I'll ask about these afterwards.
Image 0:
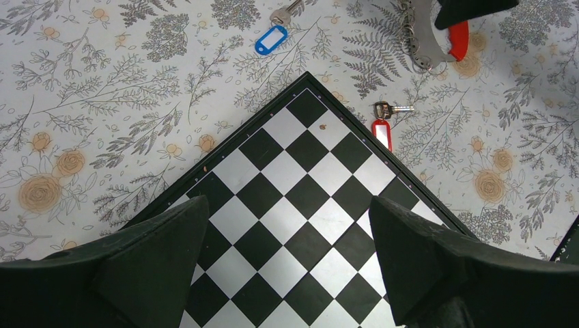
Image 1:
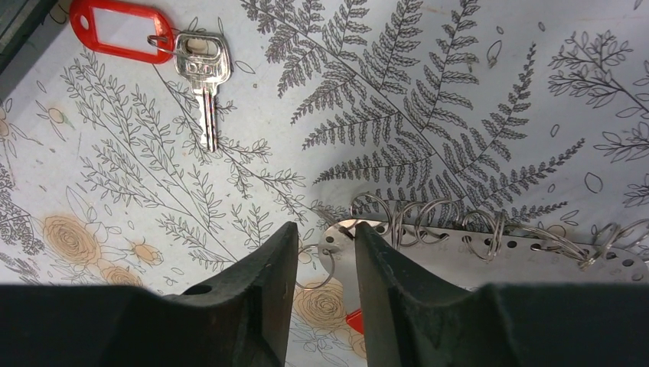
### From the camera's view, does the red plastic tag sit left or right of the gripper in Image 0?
right

